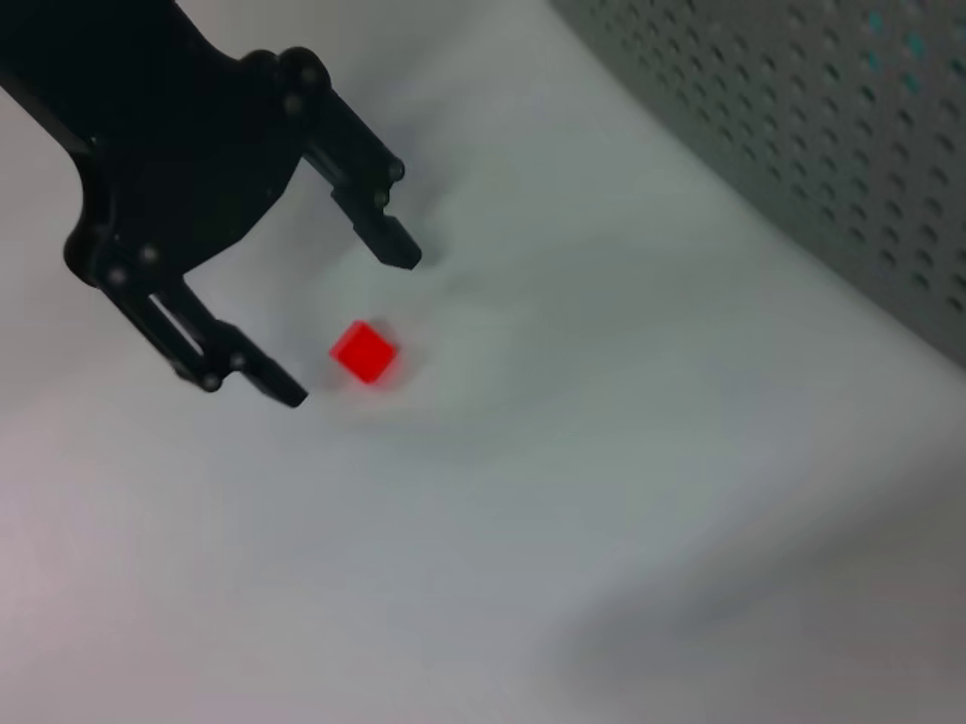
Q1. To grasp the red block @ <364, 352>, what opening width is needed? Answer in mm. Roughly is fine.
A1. 19 mm

